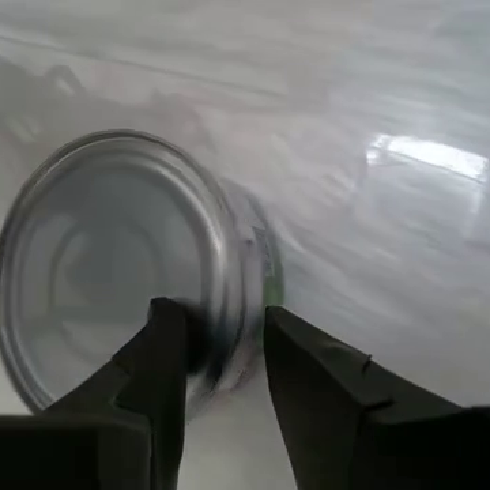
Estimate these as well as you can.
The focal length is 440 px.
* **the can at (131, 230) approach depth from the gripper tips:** 1.3 centimeters.
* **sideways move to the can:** Left: 2.5 centimeters.
